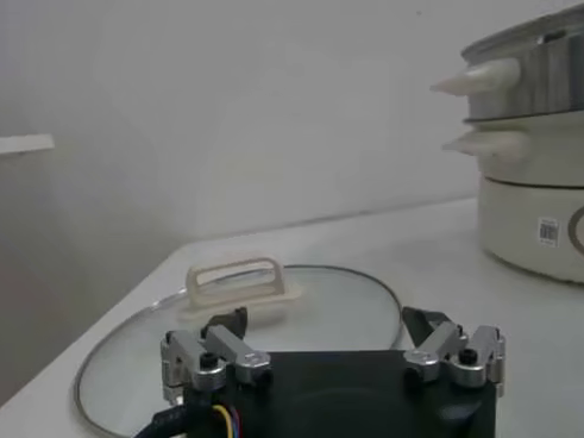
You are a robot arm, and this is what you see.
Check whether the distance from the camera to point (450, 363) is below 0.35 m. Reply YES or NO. YES
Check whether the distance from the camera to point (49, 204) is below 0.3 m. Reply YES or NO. NO
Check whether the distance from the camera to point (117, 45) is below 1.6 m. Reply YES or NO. YES
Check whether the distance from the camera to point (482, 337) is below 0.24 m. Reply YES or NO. YES
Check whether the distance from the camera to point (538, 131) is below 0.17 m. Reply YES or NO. NO
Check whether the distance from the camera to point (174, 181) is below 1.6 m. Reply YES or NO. YES
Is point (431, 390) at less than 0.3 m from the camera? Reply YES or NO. YES
